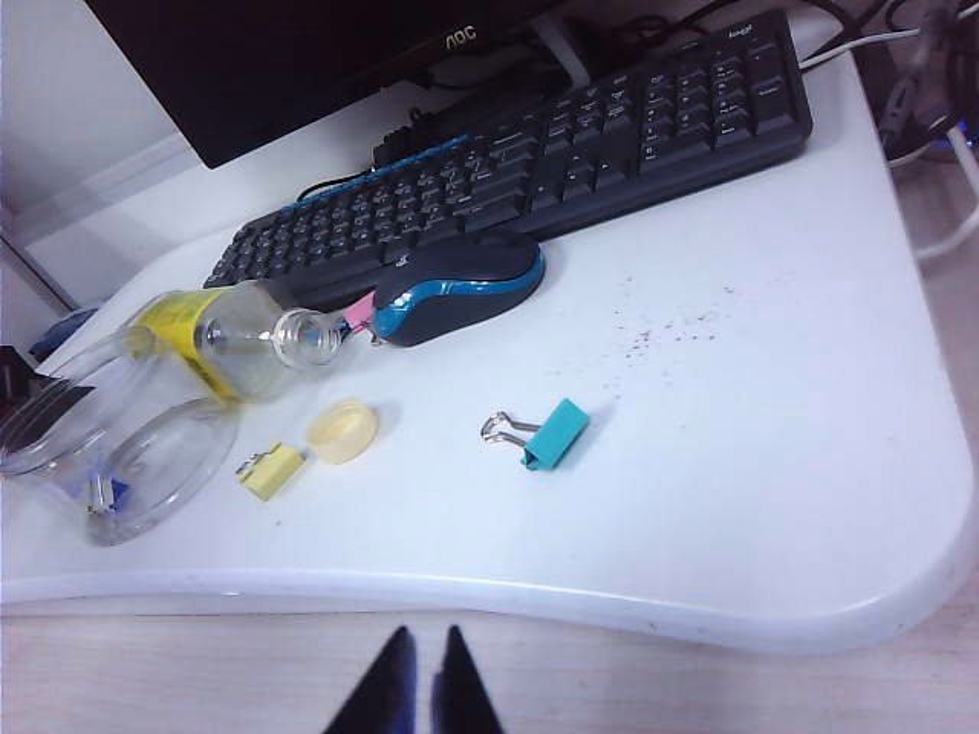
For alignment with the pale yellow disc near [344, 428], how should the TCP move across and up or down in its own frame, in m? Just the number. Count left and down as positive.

[0.066, 0.110]

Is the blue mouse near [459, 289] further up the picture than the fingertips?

Yep

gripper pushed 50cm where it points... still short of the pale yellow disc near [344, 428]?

Nope

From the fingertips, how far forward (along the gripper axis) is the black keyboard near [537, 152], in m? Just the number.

0.369

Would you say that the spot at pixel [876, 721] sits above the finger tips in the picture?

Nope

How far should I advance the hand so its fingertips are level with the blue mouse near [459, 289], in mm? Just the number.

249

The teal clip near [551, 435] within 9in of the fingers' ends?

Yep

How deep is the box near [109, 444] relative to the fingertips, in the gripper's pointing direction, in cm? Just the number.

19.8

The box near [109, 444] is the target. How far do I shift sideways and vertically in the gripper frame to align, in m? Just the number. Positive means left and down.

[0.180, 0.125]

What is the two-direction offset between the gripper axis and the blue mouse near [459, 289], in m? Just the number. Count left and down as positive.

[0.015, 0.066]

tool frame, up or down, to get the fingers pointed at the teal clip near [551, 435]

down

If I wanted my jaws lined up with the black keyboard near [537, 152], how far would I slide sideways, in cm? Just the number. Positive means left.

-2.5

